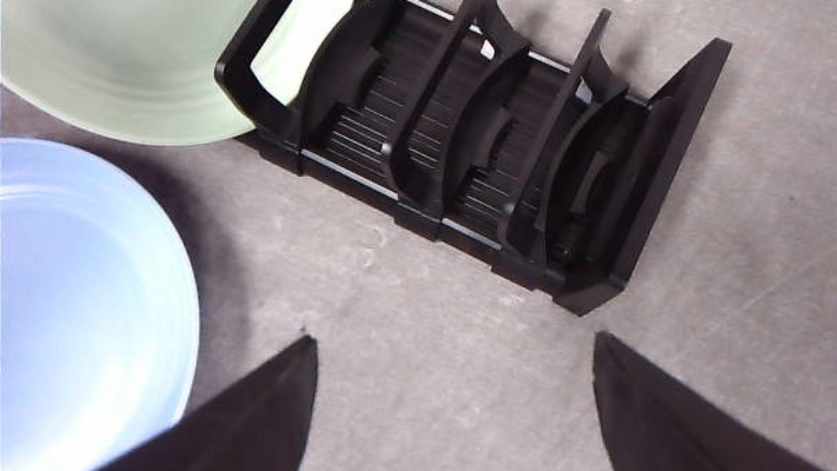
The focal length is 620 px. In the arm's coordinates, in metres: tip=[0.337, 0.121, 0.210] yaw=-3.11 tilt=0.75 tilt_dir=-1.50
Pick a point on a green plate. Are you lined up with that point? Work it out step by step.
Green plate: pixel (138, 2)
Going straight down, the gripper lands at: (464, 412)
Gap right in the image ~ -0.145 m
Gap up in the image ~ 0.170 m
Image right, in the arm's axes = (cos(yaw), sin(yaw)) = (cos(-3.11), sin(-3.11)) = (-1.000, -0.032)
Image up, in the arm's axes = (-sin(yaw), cos(yaw)) = (0.032, -1.000)
Move = gap right * image right + gap up * image up = -0.145 * (-1.000, -0.032) + 0.170 * (0.032, -1.000) = (0.150, -0.165) m
Target = tip + move = (0.337, 0.121) + (0.150, -0.165) = (0.487, -0.044) m
Length of the move = sqrt(0.150**2 + (-0.165)**2) = 0.223 m
Lined up (within 0.02 m)? 0.223 >= 0.02, so no
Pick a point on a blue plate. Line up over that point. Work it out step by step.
Blue plate: pixel (69, 318)
Going straight down, the gripper lands at: (464, 412)
Gap right in the image ~ -0.187 m
Gap up in the image ~ 0.041 m
Image right, in the arm's axes = (cos(yaw), sin(yaw)) = (cos(-3.11), sin(-3.11)) = (-1.000, -0.032)
Image up, in the arm's axes = (-sin(yaw), cos(yaw)) = (0.032, -1.000)
Move = gap right * image right + gap up * image up = -0.187 * (-1.000, -0.032) + 0.041 * (0.032, -1.000) = (0.188, -0.035) m
Target = tip + move = (0.337, 0.121) + (0.188, -0.035) = (0.525, 0.086) m
Length of the move = sqrt(0.188**2 + (-0.035)**2) = 0.191 m
Lined up already (within 0.02 m)? 0.191 >= 0.02, so no
